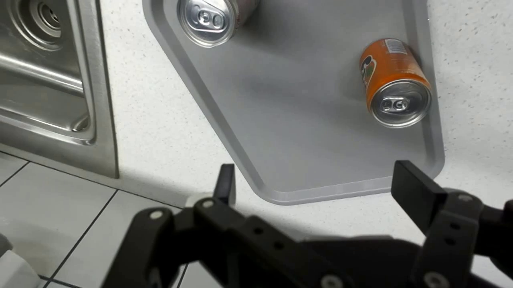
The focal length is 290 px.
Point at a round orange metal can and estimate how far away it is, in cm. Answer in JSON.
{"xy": [394, 84], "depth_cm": 26.6}
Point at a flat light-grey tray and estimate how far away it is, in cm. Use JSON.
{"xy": [304, 132], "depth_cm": 44.5}
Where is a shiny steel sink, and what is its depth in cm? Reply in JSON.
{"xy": [100, 156], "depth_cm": 58.2}
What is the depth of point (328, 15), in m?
0.335
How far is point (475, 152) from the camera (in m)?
0.413
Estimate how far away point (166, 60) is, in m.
0.418
